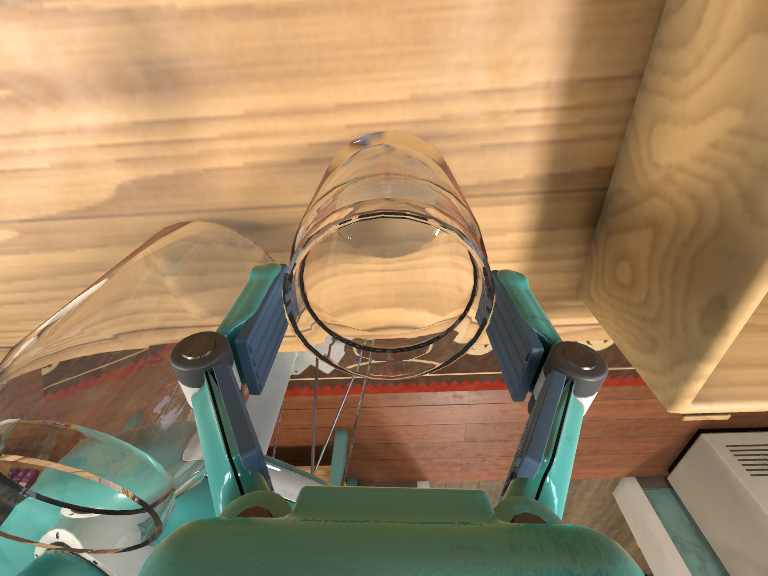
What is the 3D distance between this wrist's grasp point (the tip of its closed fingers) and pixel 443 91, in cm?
13.2

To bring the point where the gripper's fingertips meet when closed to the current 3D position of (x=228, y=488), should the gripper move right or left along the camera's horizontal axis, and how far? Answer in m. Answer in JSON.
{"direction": "left", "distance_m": 0.034}

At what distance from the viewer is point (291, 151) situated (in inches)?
8.37

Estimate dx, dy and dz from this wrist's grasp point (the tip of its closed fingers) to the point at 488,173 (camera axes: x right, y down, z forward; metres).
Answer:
(0.064, -0.077, 0.083)

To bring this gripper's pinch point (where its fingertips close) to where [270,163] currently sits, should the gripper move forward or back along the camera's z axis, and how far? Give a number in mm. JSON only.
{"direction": "forward", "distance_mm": 81}

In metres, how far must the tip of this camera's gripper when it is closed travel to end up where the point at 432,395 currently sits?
1.528

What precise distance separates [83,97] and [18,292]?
0.181m

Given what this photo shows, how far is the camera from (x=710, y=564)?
1623 mm

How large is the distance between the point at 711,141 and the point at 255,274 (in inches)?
7.78

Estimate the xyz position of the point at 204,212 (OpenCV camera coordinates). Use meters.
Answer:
(-0.122, -0.051, 0.236)

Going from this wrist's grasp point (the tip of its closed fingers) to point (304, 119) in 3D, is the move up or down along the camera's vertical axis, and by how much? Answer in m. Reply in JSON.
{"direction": "up", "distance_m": 0.103}

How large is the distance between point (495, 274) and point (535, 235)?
131 mm

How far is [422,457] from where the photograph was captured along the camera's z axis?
73.19 inches

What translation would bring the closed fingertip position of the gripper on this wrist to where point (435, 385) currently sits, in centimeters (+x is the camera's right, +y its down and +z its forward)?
(22.5, 42.3, 139.0)

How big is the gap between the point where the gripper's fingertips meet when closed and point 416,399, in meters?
1.543

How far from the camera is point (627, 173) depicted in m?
0.204

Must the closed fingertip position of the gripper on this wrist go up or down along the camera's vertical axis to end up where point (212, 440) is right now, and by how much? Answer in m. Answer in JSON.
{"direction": "down", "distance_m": 0.030}

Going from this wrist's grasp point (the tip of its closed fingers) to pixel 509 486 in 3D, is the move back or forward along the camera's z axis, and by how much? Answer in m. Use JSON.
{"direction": "back", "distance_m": 0.059}

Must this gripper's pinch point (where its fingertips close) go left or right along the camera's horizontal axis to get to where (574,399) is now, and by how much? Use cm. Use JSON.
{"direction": "right", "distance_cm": 4.9}

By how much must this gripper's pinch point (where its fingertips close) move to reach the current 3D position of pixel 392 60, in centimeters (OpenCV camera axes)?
(0.3, -12.7, 5.0)
